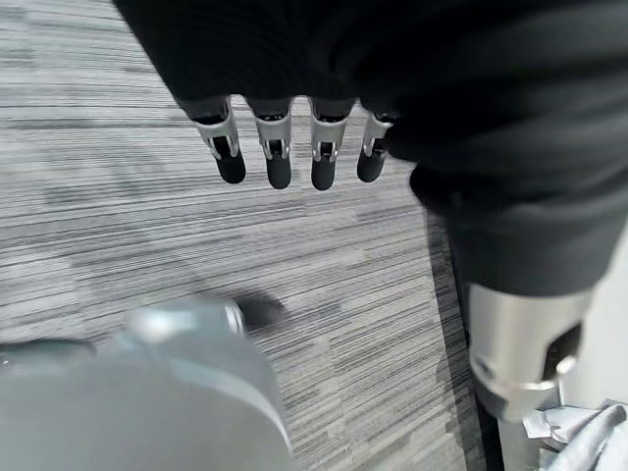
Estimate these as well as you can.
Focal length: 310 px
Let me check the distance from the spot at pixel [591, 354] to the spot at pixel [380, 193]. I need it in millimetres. 550 mm
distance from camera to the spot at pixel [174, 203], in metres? 0.588 m
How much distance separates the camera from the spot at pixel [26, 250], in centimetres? 48.7 cm
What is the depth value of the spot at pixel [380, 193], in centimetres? 81.2 cm
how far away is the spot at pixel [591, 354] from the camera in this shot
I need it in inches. 23.1 in
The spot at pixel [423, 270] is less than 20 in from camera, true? No
